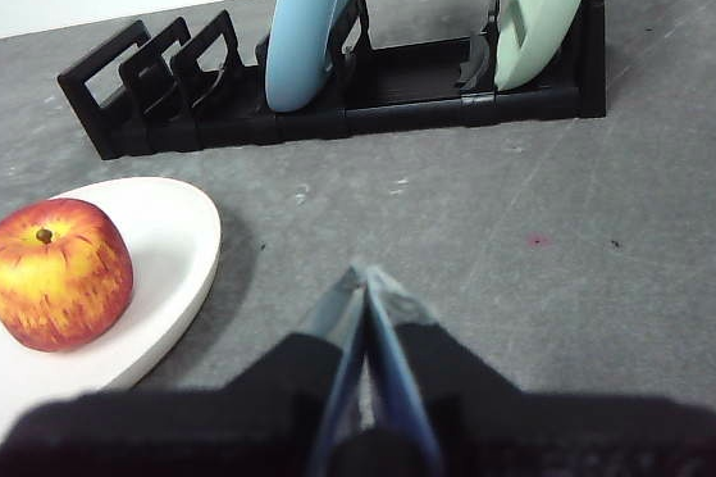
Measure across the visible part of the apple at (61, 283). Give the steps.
Real size ≈ 7.8 cm
Opposite edges: (24, 208), (90, 340)
Size in pixels = sqrt((90 - 24)^2 + (340 - 208)^2) = 148 px
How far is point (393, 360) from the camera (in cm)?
9.1
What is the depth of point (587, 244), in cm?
29.4
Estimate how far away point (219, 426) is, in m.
0.05
